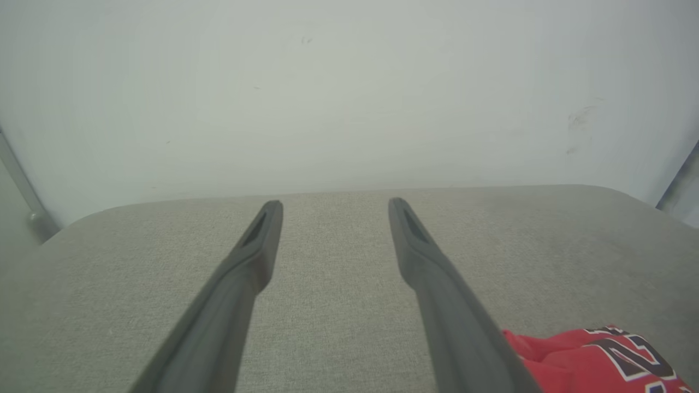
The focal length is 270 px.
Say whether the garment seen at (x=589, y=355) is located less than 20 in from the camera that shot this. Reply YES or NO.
YES.
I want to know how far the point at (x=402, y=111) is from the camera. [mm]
626 mm.
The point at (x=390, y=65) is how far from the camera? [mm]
573 mm.
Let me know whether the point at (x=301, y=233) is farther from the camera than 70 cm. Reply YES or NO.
NO.
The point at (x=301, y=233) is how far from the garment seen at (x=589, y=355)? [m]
0.320 m.
